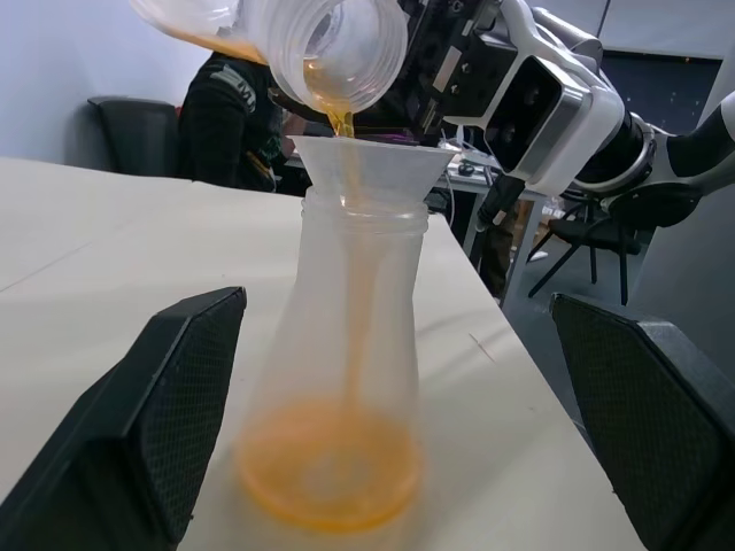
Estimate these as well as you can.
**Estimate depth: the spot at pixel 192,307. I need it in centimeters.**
8.0 cm.

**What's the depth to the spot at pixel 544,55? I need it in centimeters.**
18.0 cm.

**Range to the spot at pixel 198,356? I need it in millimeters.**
72 mm.

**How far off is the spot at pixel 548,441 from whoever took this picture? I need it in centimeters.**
24.2 cm.

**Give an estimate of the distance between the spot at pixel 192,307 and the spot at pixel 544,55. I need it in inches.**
6.7 in.

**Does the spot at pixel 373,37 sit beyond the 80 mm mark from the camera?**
Yep.

